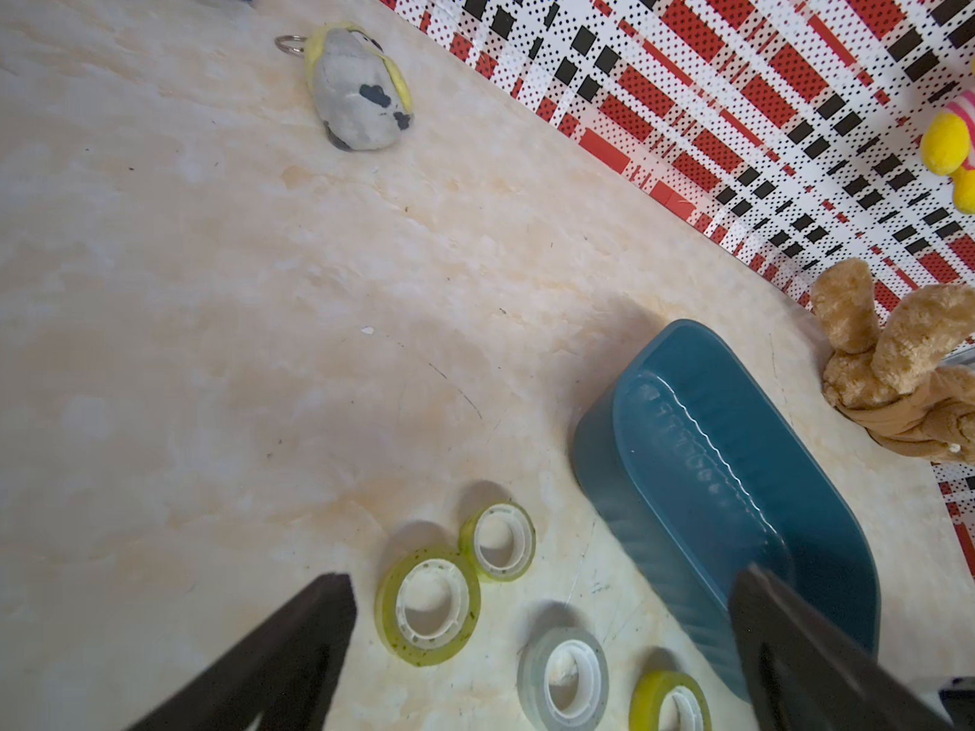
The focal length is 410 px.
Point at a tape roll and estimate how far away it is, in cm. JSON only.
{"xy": [422, 646], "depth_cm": 18.8}
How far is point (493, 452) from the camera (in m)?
0.263
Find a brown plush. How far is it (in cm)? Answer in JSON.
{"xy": [914, 399], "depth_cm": 47.0}
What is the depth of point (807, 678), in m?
0.071
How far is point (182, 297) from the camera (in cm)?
20.7
